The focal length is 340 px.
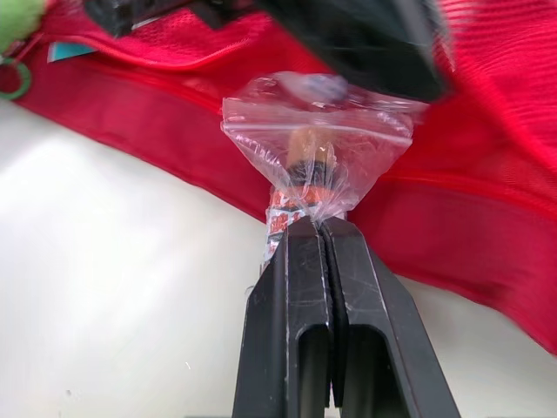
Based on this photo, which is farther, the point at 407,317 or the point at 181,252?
the point at 181,252

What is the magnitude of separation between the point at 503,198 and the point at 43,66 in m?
0.242

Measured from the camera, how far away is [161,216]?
14.6 cm

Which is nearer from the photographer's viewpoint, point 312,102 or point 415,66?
point 415,66

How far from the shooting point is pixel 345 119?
0.106 metres

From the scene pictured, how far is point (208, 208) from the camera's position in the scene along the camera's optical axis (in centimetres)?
14.5

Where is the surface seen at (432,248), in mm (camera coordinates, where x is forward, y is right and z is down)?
(116, 53, 13)

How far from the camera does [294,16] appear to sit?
0.318 ft

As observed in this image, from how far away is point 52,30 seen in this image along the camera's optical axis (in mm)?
196

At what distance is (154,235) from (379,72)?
10.6cm

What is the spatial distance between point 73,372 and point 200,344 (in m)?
0.047

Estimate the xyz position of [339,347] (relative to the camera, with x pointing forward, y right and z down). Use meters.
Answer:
(0.059, 0.011, 0.024)

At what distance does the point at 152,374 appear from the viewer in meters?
0.118

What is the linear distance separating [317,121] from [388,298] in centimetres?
6.4

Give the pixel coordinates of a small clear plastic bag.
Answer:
(312, 130)

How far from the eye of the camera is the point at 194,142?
16.0 cm

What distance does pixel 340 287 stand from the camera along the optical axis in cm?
6.2

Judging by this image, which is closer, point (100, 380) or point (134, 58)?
point (100, 380)
